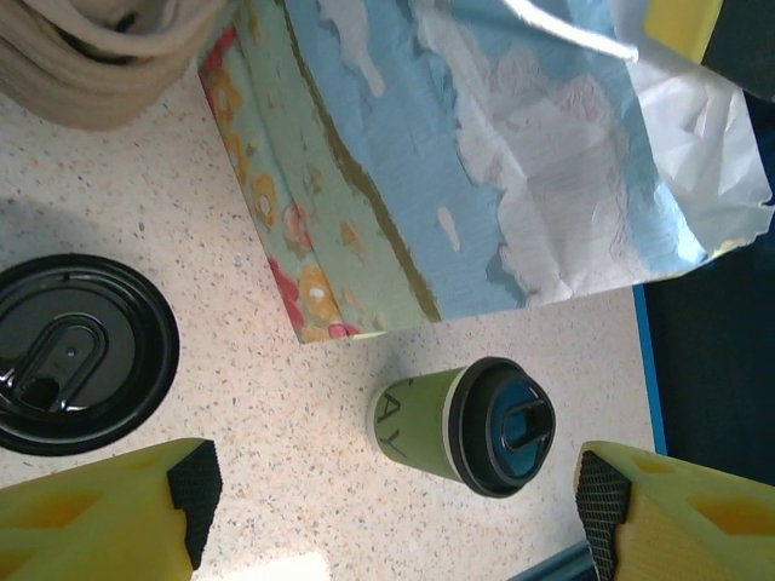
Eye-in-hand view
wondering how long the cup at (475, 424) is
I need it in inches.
Roughly 4.8 inches
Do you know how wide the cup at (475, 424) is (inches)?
Roughly 3.2 inches
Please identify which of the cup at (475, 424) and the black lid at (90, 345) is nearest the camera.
The black lid
